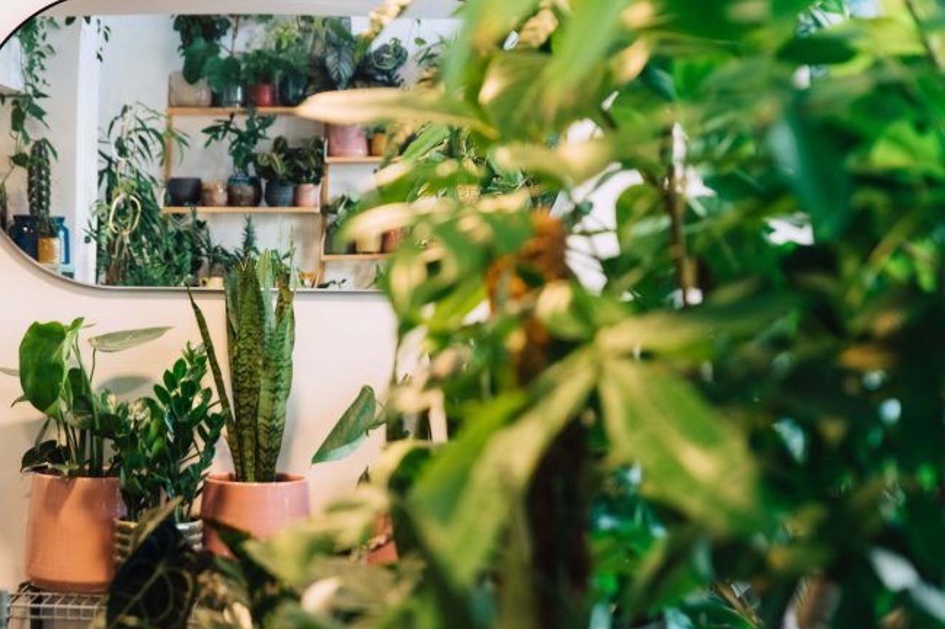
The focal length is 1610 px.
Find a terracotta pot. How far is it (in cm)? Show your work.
Pixel: (72, 533)
Endpoints: (64, 591), (77, 478)
Size in pixels = sqrt((77 - 64)^2 + (591 - 478)^2) = 114 px
Real size ≈ 18.3 cm
Distance = focal length * real size / size in pixels = 1610 * 18.3 / 114 = 258.4 cm
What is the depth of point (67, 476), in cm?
260.0
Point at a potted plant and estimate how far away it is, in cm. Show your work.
Pixel: (254, 399)
Endpoints: (251, 533), (265, 251)
Size in pixels = sqrt((265 - 251)^2 + (533 - 251)^2) = 282 px
Real size ≈ 46.4 cm
Distance = focal length * real size / size in pixels = 1610 * 46.4 / 282 = 264.9 cm
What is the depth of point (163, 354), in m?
2.860
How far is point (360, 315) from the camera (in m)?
2.874
